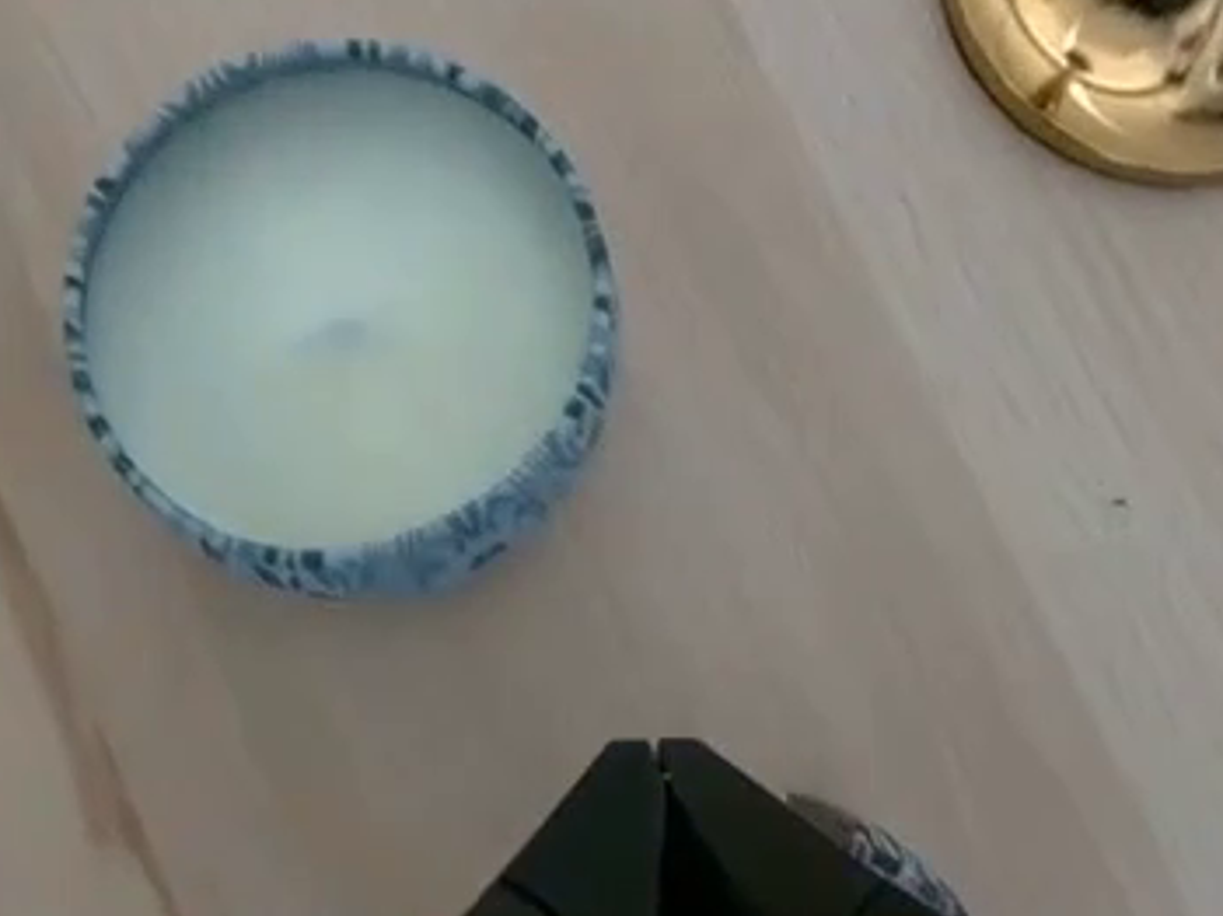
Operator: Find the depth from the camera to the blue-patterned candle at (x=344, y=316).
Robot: approximately 12.7 centimetres
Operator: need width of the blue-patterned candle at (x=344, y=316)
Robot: approximately 6.1 centimetres
